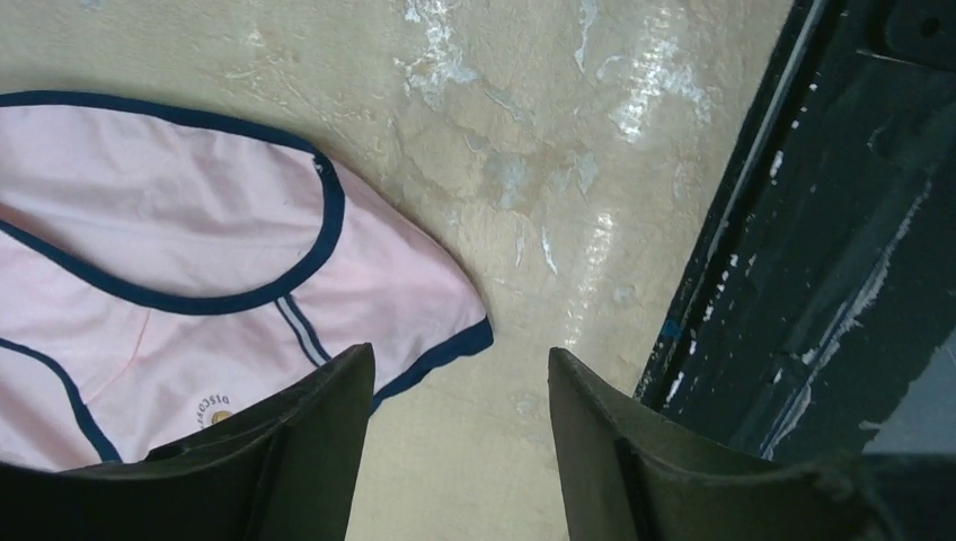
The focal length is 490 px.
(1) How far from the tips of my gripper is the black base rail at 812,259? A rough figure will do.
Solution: 17 cm.
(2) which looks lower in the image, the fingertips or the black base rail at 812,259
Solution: The fingertips.
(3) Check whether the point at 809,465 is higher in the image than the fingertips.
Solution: No.
